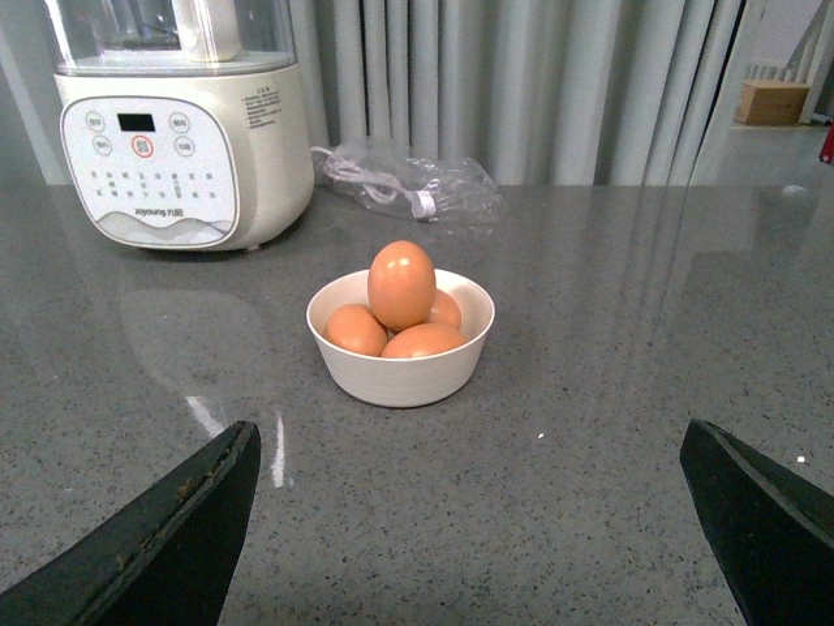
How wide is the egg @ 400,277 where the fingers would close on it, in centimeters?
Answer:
Something like 4.2 cm.
